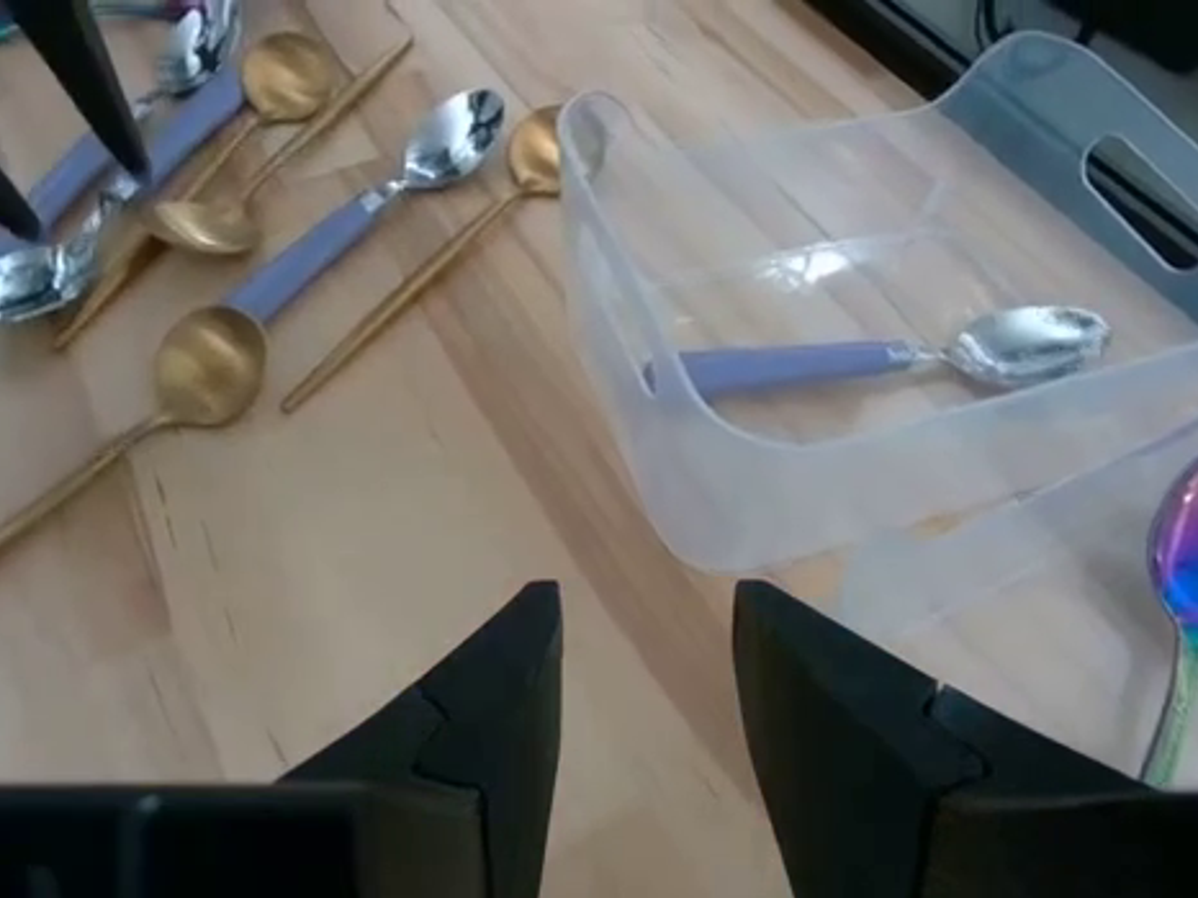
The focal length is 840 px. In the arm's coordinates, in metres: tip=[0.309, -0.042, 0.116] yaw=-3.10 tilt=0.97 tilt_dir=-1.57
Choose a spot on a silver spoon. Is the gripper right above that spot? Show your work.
Silver spoon: pixel (1019, 340)
Where the gripper would land: (596, 818)
Error right in the image: about 0.149 m
Error up in the image: about 0.155 m
Image right, in the arm's axes = (cos(yaw), sin(yaw)) = (cos(-3.10), sin(-3.10)) = (-0.999, -0.042)
Image up, in the arm's axes = (-sin(yaw), cos(yaw)) = (0.042, -0.999)
Move = error right * image right + error up * image up = 0.149 * (-0.999, -0.042) + 0.155 * (0.042, -0.999) = (-0.142, -0.161) m
Target = tip + move = (0.309, -0.042) + (-0.142, -0.161) = (0.167, -0.203) m
Length of the move = sqrt((-0.142)^2 + (-0.161)^2) = 0.215 m
Lined up (within 0.02 m)? 0.215 >= 0.02, so no
